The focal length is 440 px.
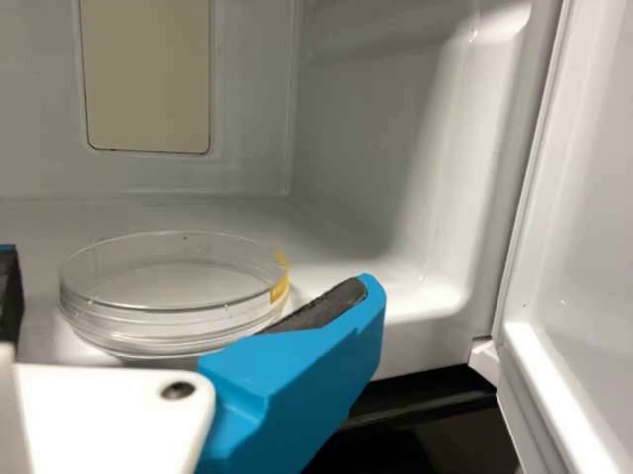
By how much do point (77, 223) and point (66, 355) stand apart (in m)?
0.190

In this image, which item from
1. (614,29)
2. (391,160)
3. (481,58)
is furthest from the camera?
(391,160)

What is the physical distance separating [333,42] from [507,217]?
0.217m

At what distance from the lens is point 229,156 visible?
1.394ft

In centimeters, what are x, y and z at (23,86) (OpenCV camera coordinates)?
(-23.7, -12.2, 36.2)

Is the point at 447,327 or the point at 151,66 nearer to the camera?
the point at 447,327

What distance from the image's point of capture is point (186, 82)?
0.393m

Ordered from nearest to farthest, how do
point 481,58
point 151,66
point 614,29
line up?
point 614,29
point 481,58
point 151,66

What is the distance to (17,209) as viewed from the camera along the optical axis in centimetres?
35.5

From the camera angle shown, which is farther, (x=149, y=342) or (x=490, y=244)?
(x=490, y=244)

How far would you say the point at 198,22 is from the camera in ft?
1.247

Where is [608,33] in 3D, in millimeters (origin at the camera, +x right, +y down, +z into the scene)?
(104, -72, 158)

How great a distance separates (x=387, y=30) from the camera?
28.1cm

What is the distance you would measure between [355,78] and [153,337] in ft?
0.771

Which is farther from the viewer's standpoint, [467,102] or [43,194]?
[43,194]

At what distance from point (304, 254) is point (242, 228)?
0.229 feet

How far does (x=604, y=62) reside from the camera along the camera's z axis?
160mm

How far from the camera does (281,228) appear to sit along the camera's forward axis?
12.86 inches

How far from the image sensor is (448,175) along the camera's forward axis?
22.8cm

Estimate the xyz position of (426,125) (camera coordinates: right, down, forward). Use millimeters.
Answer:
(60, -60, 244)

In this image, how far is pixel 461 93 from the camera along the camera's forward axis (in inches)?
8.61

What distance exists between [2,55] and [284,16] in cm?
23.1

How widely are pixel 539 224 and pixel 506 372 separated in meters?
0.066
